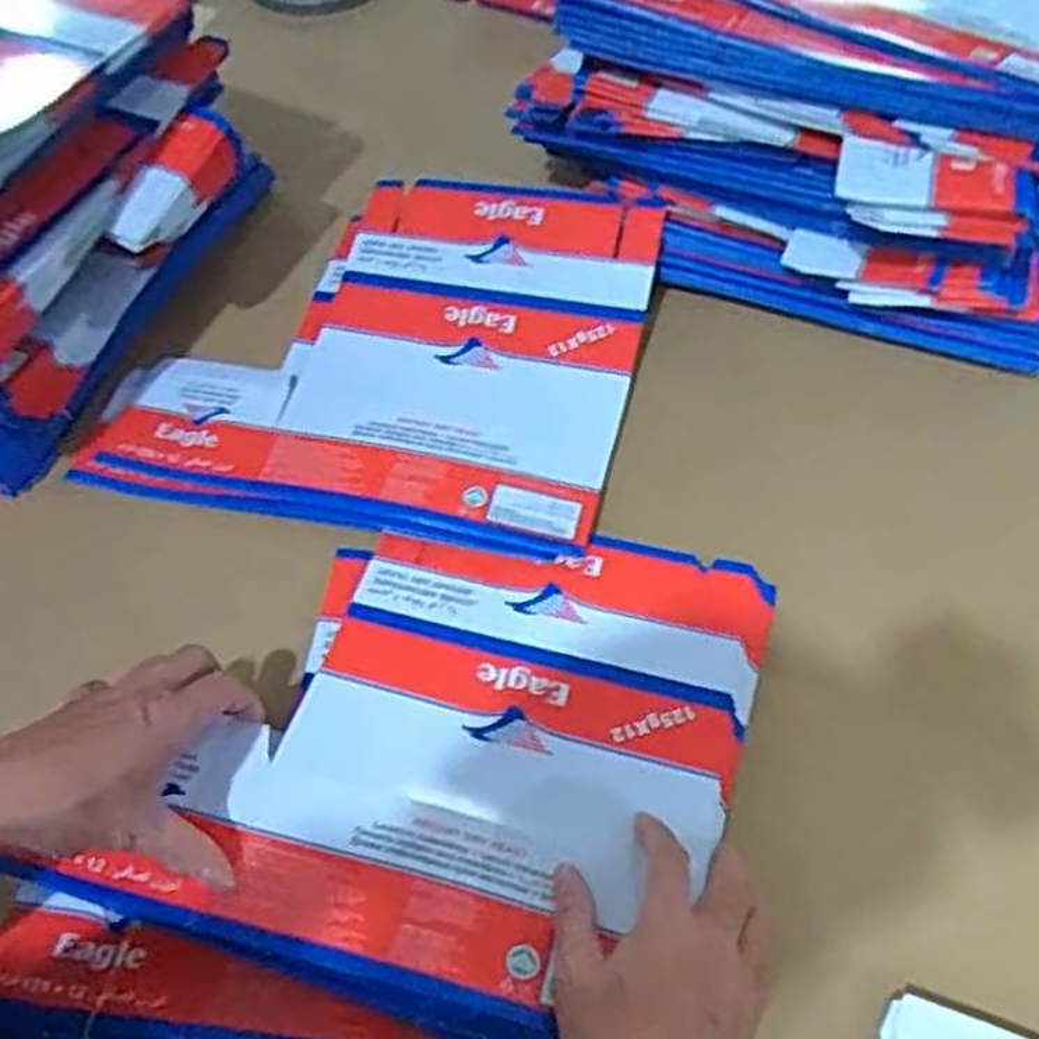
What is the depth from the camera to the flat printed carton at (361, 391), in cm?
70.2
